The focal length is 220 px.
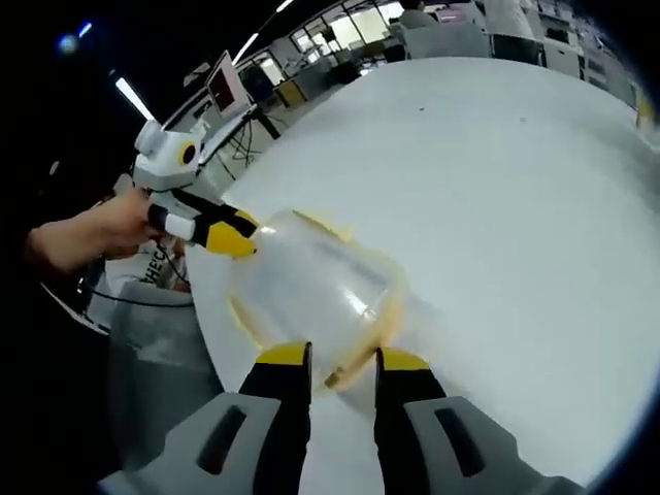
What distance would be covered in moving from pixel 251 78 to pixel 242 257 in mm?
6102

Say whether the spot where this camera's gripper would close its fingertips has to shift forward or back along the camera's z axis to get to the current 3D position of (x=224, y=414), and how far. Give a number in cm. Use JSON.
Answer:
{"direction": "back", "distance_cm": 8.3}

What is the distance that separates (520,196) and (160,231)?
1.308 ft

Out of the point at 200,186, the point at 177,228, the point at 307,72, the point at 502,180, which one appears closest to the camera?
the point at 177,228

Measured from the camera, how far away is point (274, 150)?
2.002 feet

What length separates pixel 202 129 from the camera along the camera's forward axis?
3727 mm

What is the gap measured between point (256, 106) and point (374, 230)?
0.634 m

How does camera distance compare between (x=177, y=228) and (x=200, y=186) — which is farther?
(x=200, y=186)

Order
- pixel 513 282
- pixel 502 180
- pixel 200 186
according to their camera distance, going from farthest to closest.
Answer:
pixel 200 186
pixel 502 180
pixel 513 282

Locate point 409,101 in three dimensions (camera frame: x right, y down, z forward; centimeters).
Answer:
(16.7, -34.7, 40.4)

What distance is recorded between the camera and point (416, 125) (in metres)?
0.333

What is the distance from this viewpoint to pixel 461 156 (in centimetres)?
24.6

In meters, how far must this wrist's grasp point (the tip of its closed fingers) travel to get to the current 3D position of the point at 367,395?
0.076

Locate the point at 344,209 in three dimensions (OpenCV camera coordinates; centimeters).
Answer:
(0.9, -5.5, 29.4)

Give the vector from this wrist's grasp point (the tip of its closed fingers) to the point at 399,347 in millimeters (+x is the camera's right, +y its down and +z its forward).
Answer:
(41, 27, 42)

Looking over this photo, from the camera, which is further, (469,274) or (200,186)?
(200,186)

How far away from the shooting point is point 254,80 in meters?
3.987

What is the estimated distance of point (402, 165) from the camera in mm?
289

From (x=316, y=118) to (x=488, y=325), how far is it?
0.712m

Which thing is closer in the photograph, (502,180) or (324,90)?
(502,180)

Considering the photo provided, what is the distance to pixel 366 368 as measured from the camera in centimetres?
17.1

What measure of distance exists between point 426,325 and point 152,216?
0.286m

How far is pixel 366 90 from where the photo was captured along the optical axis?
58.6cm

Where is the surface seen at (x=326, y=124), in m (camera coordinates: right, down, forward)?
(-0.032, -0.347, 0.530)

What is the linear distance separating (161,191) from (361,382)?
10.77 inches

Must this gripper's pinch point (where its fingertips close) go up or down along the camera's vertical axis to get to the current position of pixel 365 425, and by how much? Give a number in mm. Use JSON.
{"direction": "down", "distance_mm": 93}

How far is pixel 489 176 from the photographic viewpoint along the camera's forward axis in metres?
0.208
